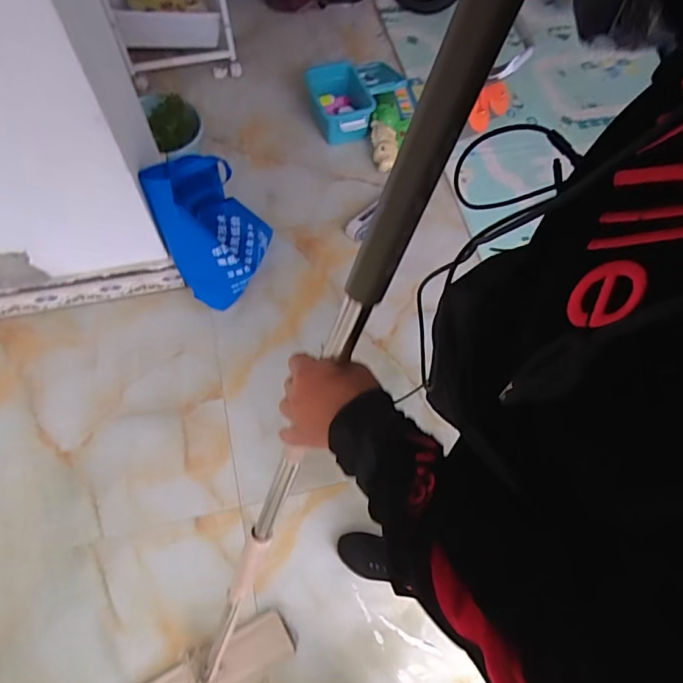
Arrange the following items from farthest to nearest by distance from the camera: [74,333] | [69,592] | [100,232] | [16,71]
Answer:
[74,333]
[100,232]
[69,592]
[16,71]

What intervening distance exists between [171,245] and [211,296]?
18.1cm

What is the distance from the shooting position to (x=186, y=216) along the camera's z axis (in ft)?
4.148

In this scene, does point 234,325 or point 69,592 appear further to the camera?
point 234,325

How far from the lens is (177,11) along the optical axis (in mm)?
1942

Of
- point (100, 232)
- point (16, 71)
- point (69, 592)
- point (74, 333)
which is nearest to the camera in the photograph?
point (16, 71)

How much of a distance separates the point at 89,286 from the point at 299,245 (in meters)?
0.636

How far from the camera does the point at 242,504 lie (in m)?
1.179

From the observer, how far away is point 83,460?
4.065ft

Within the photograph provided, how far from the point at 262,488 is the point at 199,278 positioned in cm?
60.2

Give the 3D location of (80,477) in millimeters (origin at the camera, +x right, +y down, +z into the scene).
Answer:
(-645, 341, 1212)

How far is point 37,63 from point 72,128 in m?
0.139

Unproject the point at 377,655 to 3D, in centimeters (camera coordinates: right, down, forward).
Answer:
(7.8, 69.6, 101.9)

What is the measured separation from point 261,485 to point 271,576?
220 mm

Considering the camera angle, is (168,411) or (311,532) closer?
(311,532)

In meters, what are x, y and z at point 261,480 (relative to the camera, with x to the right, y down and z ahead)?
(-0.201, 0.350, 1.205)

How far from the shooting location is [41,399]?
1333 millimetres

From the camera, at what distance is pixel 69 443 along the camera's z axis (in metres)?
1.265

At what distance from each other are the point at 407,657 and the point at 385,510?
2.923ft

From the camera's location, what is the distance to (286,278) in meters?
1.500

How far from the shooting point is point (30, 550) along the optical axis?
3.717 feet

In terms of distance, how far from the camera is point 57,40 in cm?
90.2

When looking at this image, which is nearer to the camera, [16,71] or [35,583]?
[16,71]
